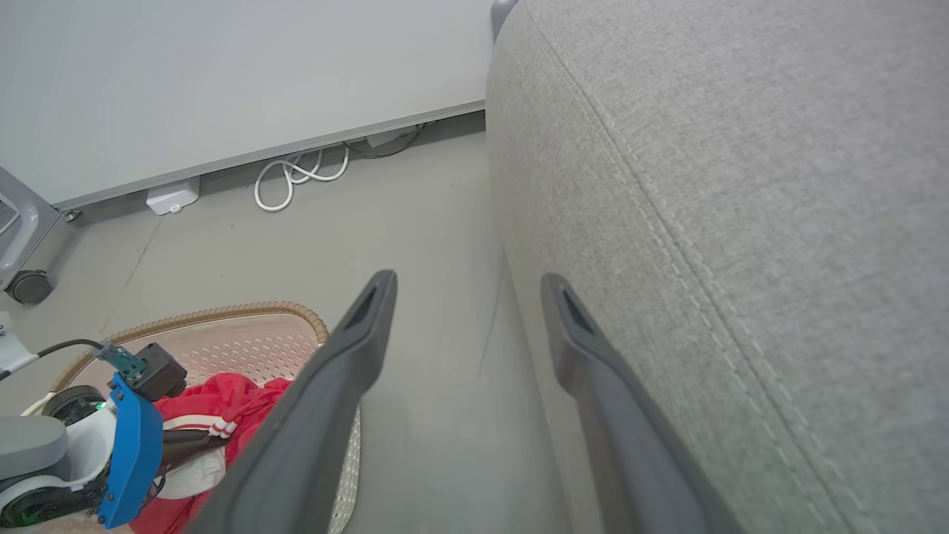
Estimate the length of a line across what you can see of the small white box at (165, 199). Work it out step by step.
Actual span ≈ 10.2 cm
Endpoints: (147, 205), (199, 190)
Span in pixels = √((199 - 147)² + (205 - 190)²) = 54 px
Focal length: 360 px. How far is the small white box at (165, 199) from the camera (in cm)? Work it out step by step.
Depth = focal length · actual span / span in pixels = 360 · 10.2 / 54 = 68.0 cm
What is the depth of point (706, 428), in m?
0.105
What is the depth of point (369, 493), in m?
0.386
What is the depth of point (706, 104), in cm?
14.5
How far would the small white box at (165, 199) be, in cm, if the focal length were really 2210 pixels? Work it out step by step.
Depth = focal length · actual span / span in pixels = 2210 · 10.2 / 54 = 417.4 cm
